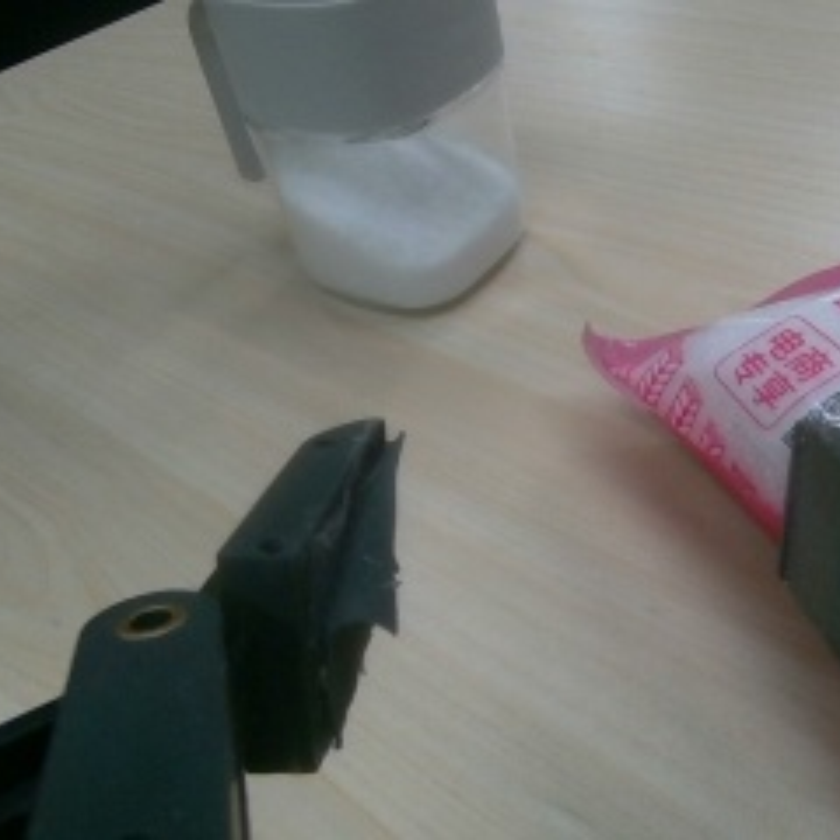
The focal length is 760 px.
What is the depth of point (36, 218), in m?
0.358
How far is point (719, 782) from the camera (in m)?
0.151
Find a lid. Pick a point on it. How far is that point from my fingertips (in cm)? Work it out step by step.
Where the fingertips would meet: pixel (577, 465), depth ≈ 11.2 cm
Lid: pixel (341, 64), depth ≈ 20.1 cm
Forward = object depth - fingertip depth = 20.1 - 11.2 = 8.9 cm
Right of the fingertips ≈ -5.5 cm
Down from the fingertips ≈ -10.1 cm
Distance = √(forward² + right² + down²) = √(8.9² + (-5.5)² + (-10.1)²) = 14.5 cm
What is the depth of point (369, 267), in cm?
25.6
